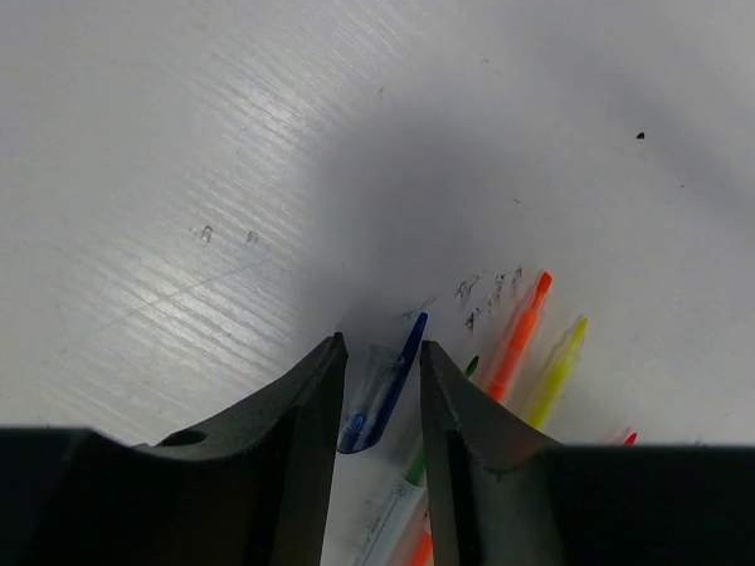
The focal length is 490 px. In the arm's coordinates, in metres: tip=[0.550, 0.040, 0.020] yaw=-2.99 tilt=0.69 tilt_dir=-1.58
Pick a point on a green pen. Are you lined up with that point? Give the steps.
Green pen: at (415, 476)
Going straight down, the gripper lands at: (380, 346)
Gap right in the image: about 0.011 m
Gap up in the image: about -0.045 m
Image right, in the arm's axes = (cos(yaw), sin(yaw)) = (cos(-2.99), sin(-2.99)) = (-0.989, -0.151)
Image up, in the arm's axes = (-sin(yaw), cos(yaw)) = (0.151, -0.989)
Move = gap right * image right + gap up * image up = 0.011 * (-0.989, -0.151) + (-0.045) * (0.151, -0.989) = (-0.018, 0.043) m
Goal = tip + move = (0.550, 0.040) + (-0.018, 0.043) = (0.532, 0.083) m
Distance to move = sqrt((-0.018)^2 + 0.043^2) = 0.047 m
Lined up (within 0.02 m)? 0.047 >= 0.02, so no
